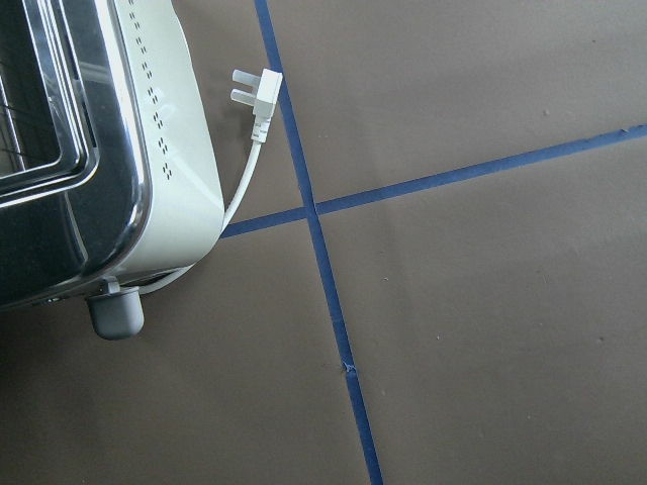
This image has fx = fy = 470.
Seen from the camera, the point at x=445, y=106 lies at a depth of 37.8 centimeters.
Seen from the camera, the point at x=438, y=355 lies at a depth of 37.7 centimeters.
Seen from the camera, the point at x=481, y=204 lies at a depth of 37.8 centimeters.
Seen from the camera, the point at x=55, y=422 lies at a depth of 37.9 centimeters.
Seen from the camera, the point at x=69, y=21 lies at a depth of 19.7 centimeters.
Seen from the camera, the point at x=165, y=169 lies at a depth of 22.9 centimeters.
